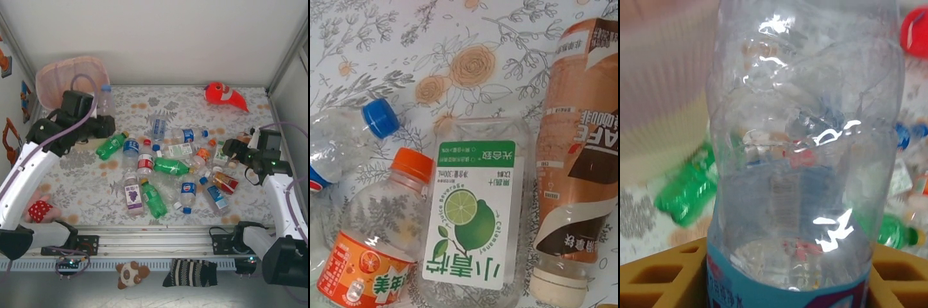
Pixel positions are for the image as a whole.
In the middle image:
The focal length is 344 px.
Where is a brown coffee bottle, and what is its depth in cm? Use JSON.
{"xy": [591, 138], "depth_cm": 18.3}
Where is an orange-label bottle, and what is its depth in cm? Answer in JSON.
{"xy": [371, 268], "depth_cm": 22.1}
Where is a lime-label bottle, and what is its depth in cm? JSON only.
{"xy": [475, 242], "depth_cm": 21.1}
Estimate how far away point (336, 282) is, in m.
0.222
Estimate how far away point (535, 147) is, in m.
0.238
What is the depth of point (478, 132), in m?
0.226
